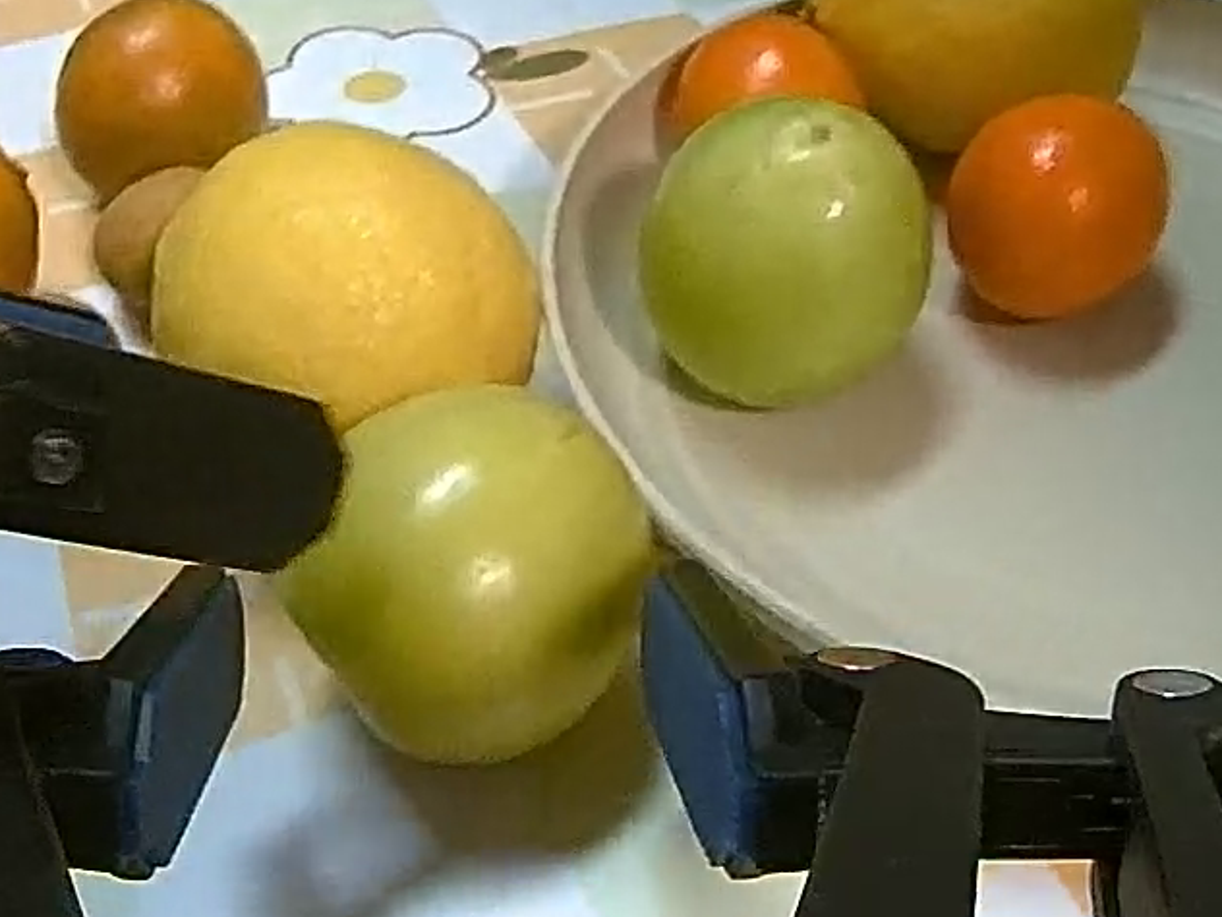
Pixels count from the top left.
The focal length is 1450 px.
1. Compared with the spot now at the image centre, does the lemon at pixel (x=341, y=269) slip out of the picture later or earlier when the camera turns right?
Earlier.
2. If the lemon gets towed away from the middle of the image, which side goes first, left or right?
Left.
